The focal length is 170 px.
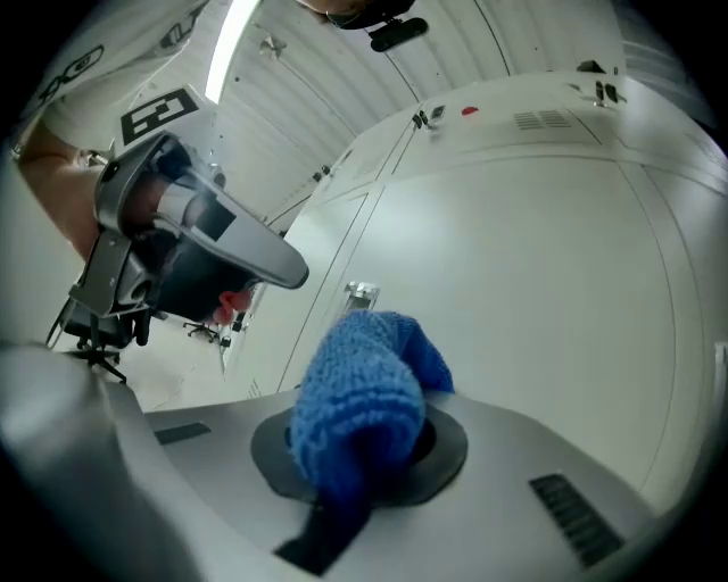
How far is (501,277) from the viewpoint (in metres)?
0.09

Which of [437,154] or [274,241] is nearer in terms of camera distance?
[274,241]

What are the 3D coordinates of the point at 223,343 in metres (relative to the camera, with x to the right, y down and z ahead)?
(-0.301, 0.112, 0.294)

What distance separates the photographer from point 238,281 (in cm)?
10.5

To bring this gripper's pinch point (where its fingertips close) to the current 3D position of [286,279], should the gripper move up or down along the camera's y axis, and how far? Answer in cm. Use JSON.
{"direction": "up", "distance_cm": 6.1}

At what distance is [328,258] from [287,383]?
6.24 inches

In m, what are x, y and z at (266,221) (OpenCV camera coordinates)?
(-2.392, -1.694, 3.650)

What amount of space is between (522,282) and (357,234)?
170 mm

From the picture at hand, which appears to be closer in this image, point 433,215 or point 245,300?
point 245,300

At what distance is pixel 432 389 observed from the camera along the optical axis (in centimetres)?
8.7

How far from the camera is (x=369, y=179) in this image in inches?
10.31

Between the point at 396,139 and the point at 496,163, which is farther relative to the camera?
the point at 396,139

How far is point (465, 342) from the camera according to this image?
87 millimetres

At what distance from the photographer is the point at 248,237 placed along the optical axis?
0.09 meters

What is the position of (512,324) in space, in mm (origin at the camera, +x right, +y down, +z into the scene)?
(78, 18, 75)

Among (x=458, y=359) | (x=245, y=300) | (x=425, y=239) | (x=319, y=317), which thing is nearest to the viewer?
(x=458, y=359)

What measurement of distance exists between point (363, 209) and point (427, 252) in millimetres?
133

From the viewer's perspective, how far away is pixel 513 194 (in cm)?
9.8

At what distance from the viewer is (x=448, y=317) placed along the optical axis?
3.91 inches

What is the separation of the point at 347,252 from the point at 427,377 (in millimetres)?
155

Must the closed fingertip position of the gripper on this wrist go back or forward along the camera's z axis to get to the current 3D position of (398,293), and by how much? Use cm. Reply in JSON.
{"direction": "forward", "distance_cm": 2.3}

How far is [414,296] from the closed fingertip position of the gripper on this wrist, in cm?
6.6

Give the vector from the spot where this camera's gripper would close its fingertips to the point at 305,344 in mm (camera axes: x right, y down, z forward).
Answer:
(-58, 5, 67)

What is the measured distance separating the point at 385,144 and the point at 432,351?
0.41 meters

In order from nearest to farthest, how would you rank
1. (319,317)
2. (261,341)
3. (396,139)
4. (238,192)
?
(319,317) < (261,341) < (396,139) < (238,192)

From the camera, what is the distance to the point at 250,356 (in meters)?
0.26

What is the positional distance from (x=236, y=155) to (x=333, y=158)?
1.82 meters
